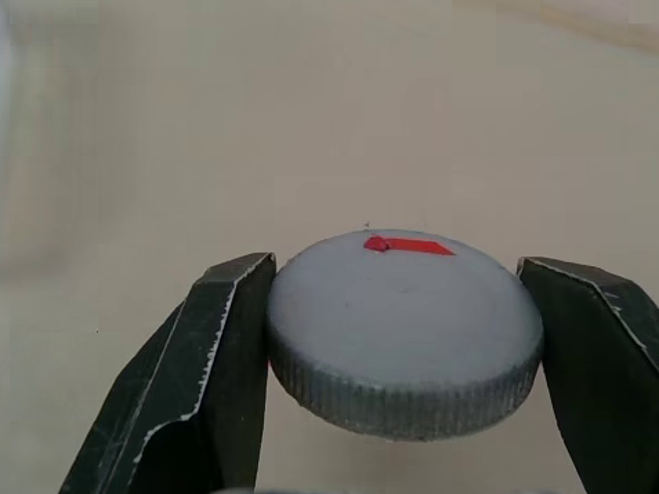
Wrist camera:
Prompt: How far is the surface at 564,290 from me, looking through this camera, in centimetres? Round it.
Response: 8 cm

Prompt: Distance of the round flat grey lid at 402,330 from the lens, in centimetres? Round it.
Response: 8 cm

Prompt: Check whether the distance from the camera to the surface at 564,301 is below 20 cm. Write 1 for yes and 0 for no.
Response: 1

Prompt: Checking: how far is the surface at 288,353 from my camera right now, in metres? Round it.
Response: 0.08 m

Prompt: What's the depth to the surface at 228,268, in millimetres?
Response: 85 mm

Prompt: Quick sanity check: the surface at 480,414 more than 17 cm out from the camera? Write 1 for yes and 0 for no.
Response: 0

